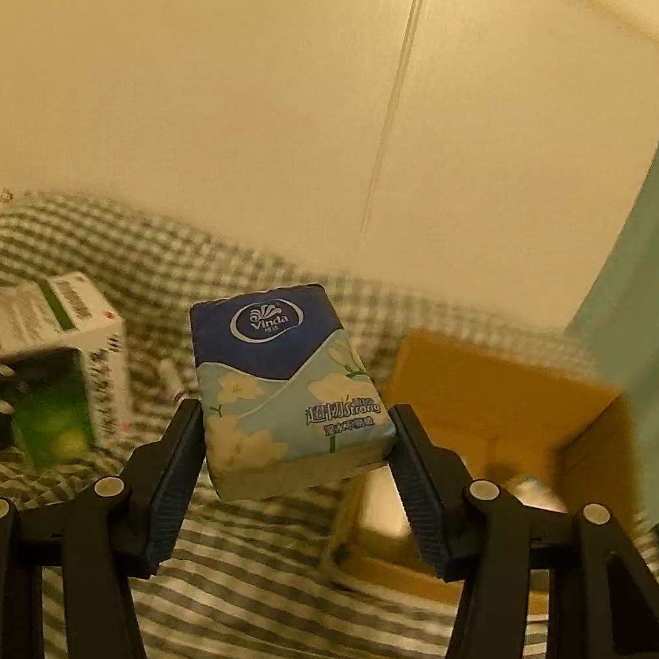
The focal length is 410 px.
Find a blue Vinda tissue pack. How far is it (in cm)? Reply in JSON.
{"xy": [285, 384], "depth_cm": 11.1}
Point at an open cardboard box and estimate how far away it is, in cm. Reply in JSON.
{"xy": [501, 397], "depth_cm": 30.1}
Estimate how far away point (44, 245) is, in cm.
40.0
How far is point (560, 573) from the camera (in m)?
0.057
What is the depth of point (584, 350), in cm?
43.9
